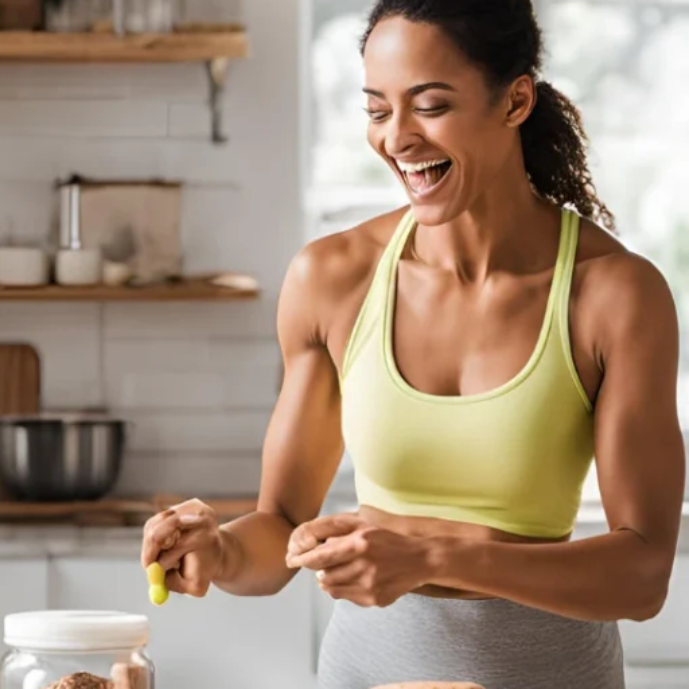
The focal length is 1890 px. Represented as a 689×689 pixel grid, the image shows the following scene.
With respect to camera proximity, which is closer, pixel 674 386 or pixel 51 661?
pixel 51 661

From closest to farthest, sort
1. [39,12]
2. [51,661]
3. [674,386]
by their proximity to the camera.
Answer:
[51,661] → [674,386] → [39,12]

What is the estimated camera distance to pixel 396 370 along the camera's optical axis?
213 cm

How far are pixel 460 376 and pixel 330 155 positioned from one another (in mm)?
2890

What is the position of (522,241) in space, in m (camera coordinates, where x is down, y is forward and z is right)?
(-0.12, 2.18, 0.21)

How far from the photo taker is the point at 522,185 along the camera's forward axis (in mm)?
2212

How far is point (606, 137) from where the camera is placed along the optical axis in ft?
16.4

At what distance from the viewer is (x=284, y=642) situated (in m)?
4.26

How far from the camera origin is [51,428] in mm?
4433

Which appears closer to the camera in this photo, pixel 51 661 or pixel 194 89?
pixel 51 661

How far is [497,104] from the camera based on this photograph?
208 cm

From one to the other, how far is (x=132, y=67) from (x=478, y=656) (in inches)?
122

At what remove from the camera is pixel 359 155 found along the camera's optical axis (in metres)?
4.97

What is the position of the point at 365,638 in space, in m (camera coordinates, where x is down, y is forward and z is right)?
(0.33, 2.11, 0.02)

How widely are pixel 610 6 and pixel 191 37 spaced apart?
1.15m

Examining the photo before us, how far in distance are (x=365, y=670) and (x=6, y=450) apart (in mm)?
2479

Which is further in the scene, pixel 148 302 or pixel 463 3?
pixel 148 302

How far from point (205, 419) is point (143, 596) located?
0.71m

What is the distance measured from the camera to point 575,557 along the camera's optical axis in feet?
6.21

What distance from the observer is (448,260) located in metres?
2.19

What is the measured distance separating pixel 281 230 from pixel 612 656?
286cm

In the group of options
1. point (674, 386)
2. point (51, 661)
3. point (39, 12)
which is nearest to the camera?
point (51, 661)

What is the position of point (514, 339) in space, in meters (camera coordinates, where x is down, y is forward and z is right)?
(-0.01, 2.12, 0.19)
